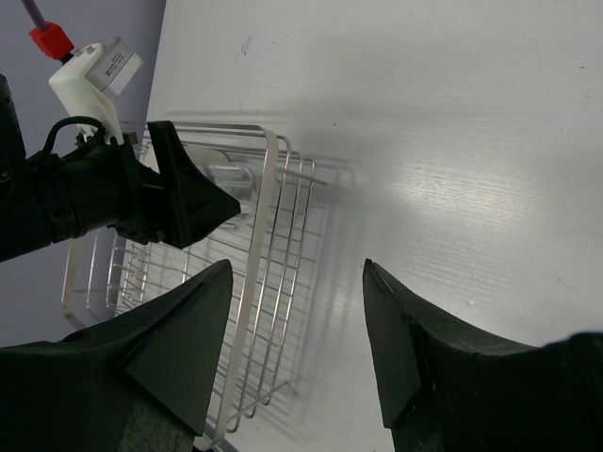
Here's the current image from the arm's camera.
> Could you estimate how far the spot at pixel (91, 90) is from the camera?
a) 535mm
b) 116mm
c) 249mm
c) 249mm
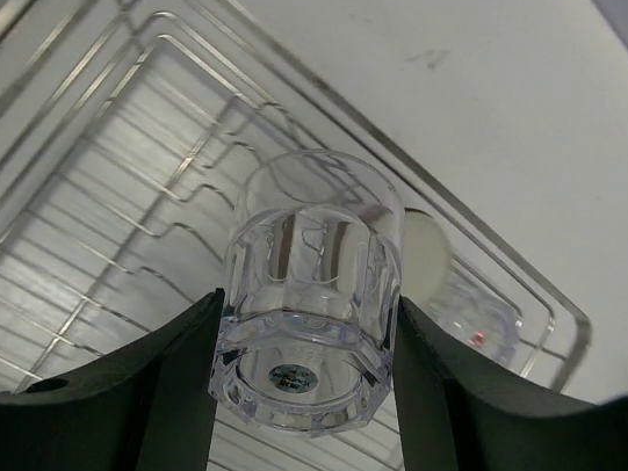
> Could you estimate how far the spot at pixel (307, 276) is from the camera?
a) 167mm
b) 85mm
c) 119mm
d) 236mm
c) 119mm
